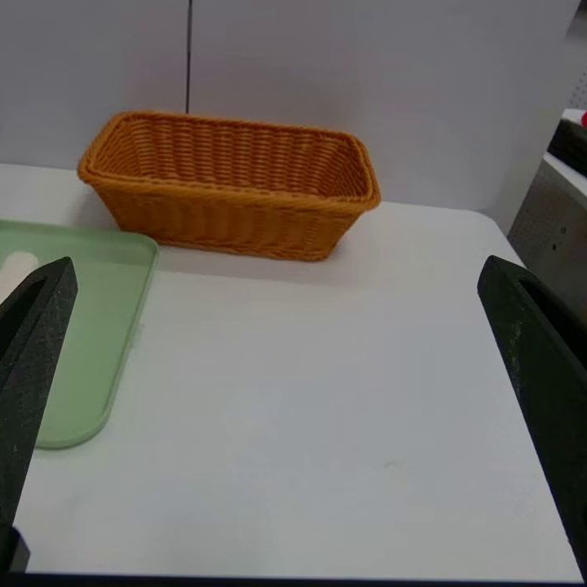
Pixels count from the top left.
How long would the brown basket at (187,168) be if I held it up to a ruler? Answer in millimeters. Best guess, 280 mm.
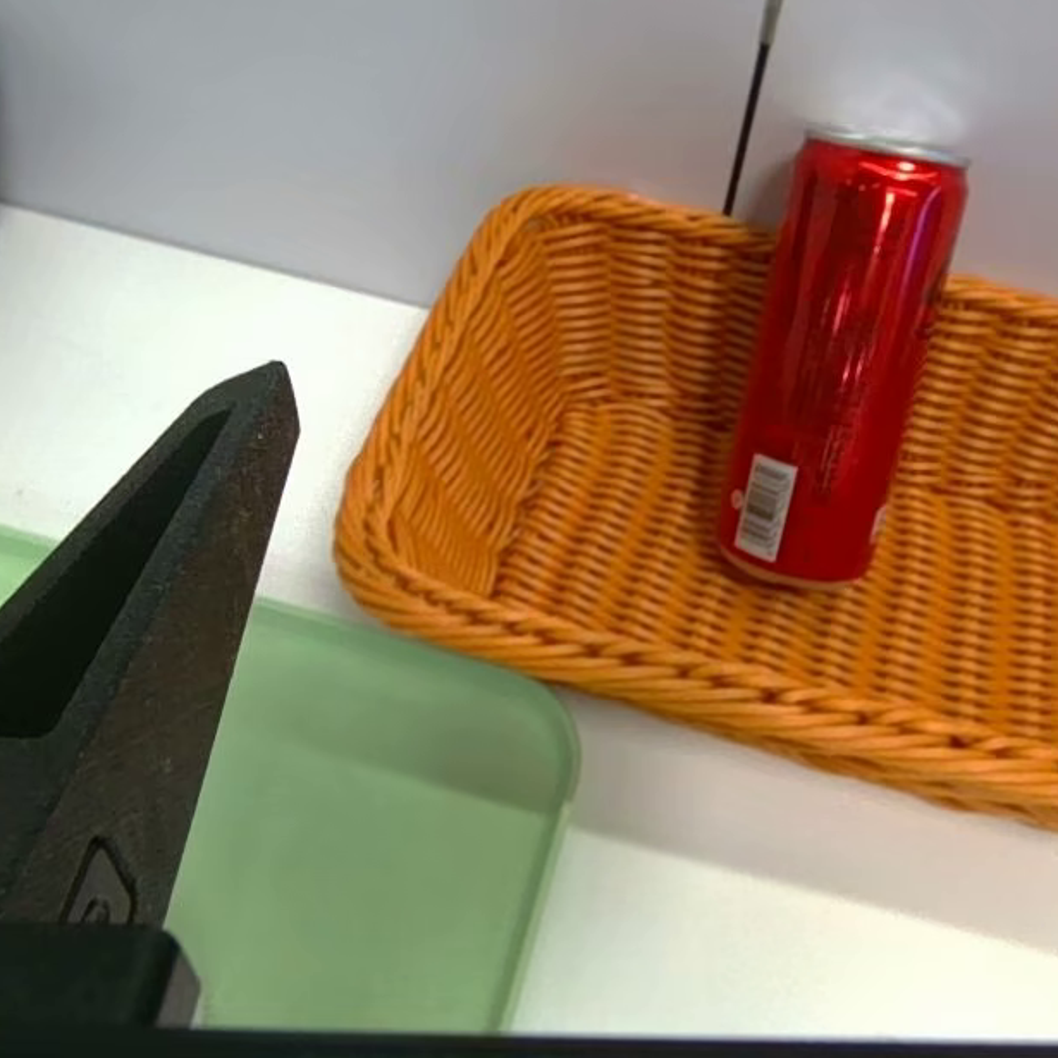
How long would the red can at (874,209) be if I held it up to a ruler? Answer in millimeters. Best guess, 147 mm.
